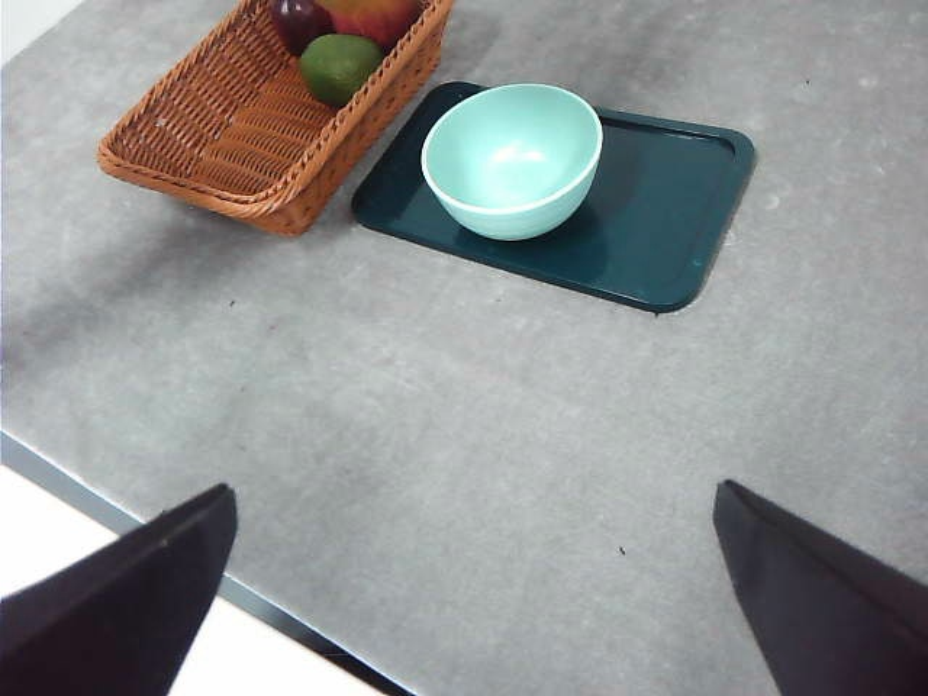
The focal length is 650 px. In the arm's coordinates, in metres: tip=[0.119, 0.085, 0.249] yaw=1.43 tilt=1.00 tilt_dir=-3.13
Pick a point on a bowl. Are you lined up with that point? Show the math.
Bowl: pixel (509, 158)
Going straight down, the gripper lands at: (588, 690)
Gap right in the image ≈ -0.021 m
Gap up in the image ≈ 0.339 m
Image right, in the arm's axes = (cos(yaw), sin(yaw)) = (cos(1.43), sin(1.43)) = (0.140, 0.990)
Image up, in the arm's axes = (-sin(yaw), cos(yaw)) = (-0.990, 0.140)
Move = gap right × image right + gap up × image up = -0.021 × (0.140, 0.990) + 0.339 × (-0.990, 0.140) = (-0.339, 0.027) m
Target = tip + move = (0.119, 0.085) + (-0.339, 0.027) = (-0.220, 0.112) m
Distance to move = √((-0.339)² + 0.027²) = 0.340 m
Lined up (within 0.02 m)? 0.340 ≥ 0.02, so no
